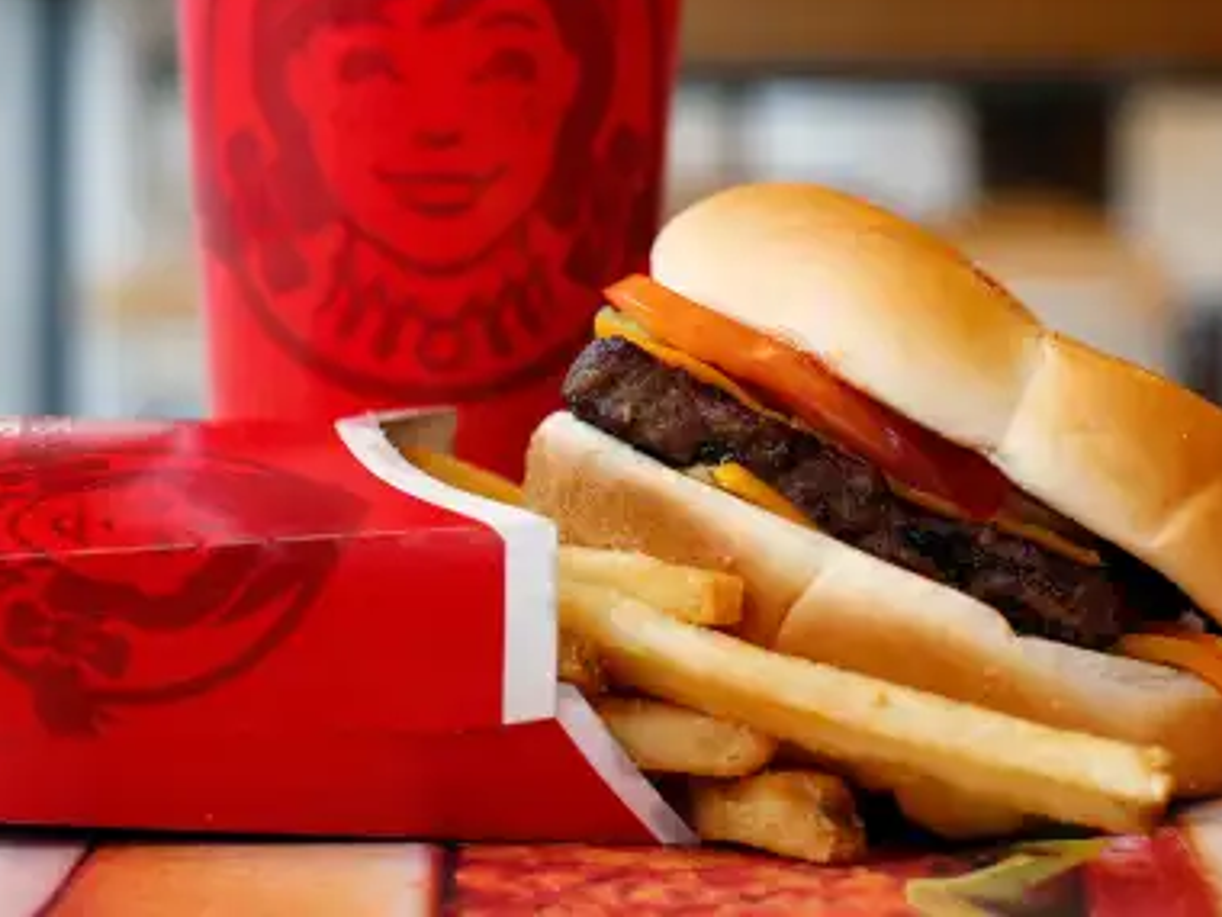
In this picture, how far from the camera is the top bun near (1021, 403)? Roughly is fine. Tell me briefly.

Its depth is about 48 centimeters.

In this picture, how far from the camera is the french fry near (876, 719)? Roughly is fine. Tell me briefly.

Its depth is about 46 centimeters.

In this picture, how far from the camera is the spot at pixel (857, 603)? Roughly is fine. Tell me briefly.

Its depth is about 48 centimeters.

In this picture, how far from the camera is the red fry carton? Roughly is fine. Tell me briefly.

Its depth is about 46 centimeters.

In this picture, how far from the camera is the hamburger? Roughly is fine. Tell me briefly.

Its depth is about 48 centimeters.

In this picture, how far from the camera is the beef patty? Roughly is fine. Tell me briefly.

Its depth is about 48 centimeters.

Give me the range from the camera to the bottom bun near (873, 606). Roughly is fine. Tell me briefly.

48 centimeters, roughly.

